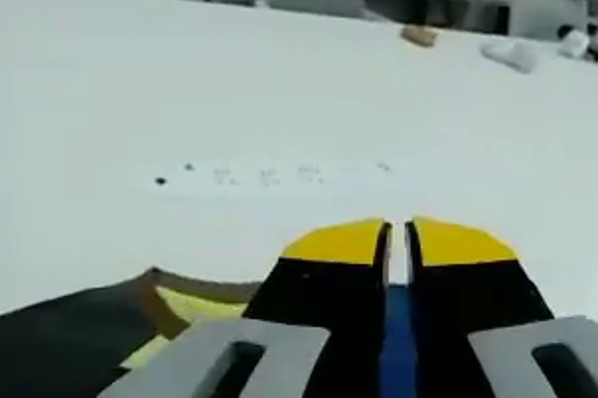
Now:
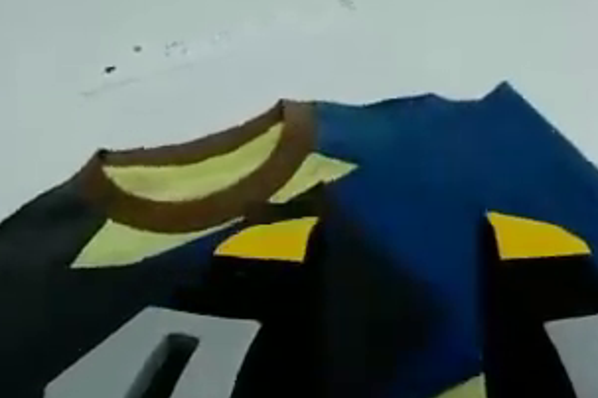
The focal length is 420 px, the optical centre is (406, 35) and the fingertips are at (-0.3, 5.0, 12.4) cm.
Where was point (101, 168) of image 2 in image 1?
[154, 286]
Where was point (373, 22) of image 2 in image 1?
[407, 189]
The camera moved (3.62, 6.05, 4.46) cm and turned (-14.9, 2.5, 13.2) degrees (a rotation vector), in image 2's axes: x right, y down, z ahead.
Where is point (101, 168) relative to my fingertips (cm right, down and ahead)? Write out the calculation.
In image 1: (154, 286)
Lens distortion: too large to triangulate
Depth: about 17.6 cm
Right of the camera: about -16.6 cm
Down from the camera: about 7.3 cm
Offset = (right, down, depth) - fingertips = (-16.6, 7.3, 17.6) - (-0.3, 5.0, 12.4) = (-16.3, 2.3, 5.2) cm
Between the fingers? no
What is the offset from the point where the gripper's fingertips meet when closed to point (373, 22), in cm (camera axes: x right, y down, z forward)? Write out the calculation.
In image 1: (407, 189)
Lens distortion: too large to triangulate
Depth: about 36.1 cm
Right of the camera = (x - centre x) * depth / focal length = (373 - 406) * 36.1 / 420 = -2.8 cm
Down from the camera = (y - centre y) * depth / focal length = (22 - 35) * 36.1 / 420 = -1.1 cm
Offset = (right, down, depth) - fingertips = (-2.8, -1.1, 36.1) - (-0.3, 5.0, 12.4) = (-2.5, -6.1, 23.7) cm
Between the fingers? no
